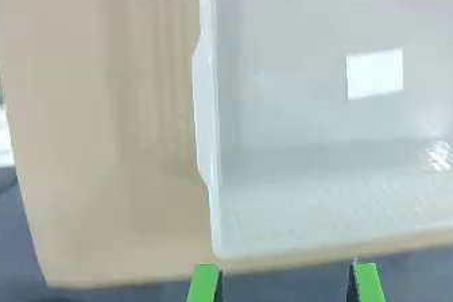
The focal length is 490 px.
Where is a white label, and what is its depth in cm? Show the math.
Pixel: (375, 72)
Opposite edges: (372, 51), (377, 94)
Size in pixels = √((377 − 372)² + (94 − 51)²) = 43 px
Physical size ≈ 3.6 cm
Depth = focal length × physical size ÷ size in pixels = 490 × 3.6 ÷ 43 = 41.0 cm
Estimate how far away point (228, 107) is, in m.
0.375
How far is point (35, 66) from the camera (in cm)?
32.7
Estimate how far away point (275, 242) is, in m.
0.350
